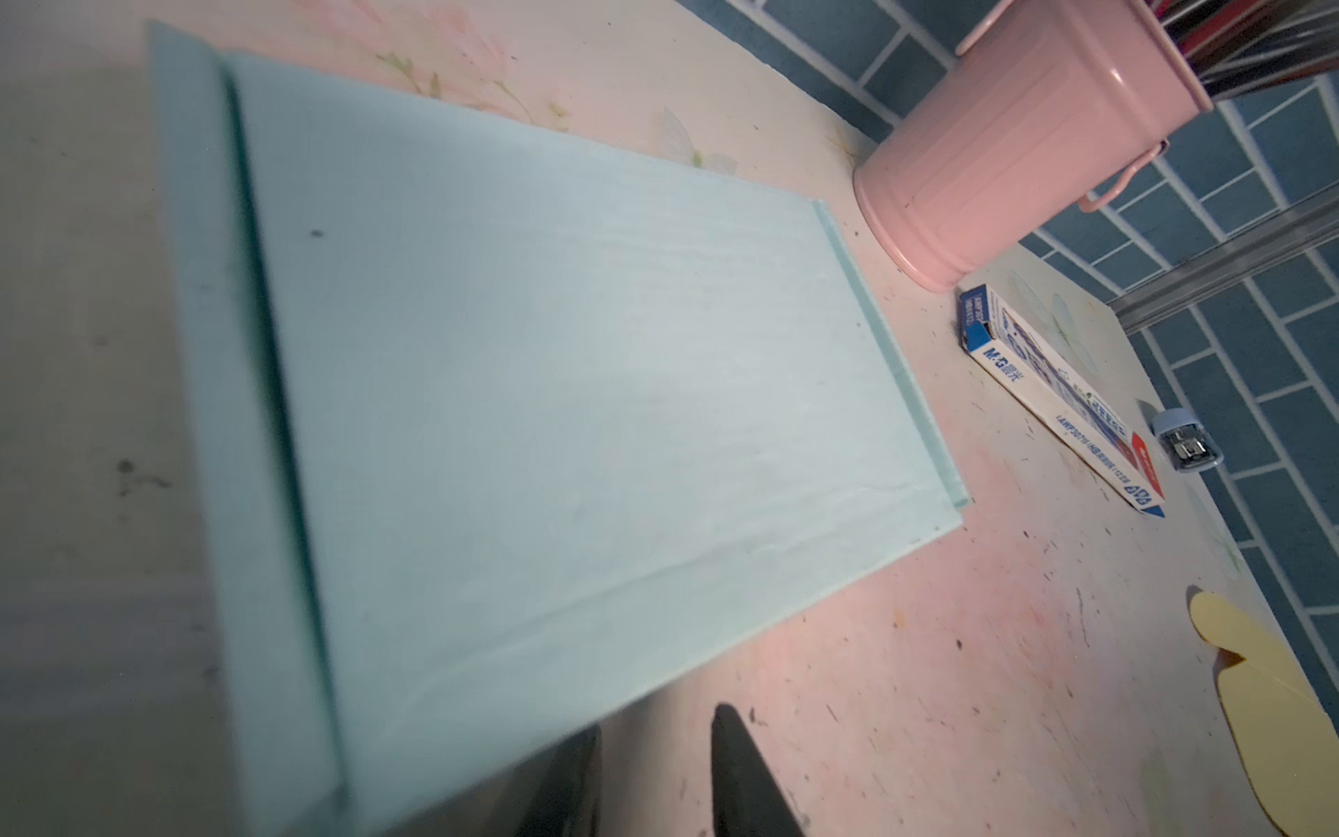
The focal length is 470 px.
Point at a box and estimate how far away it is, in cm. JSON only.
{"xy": [1015, 356], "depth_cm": 26.8}
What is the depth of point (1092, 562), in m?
0.26
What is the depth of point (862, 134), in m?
0.32
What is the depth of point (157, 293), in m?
0.09
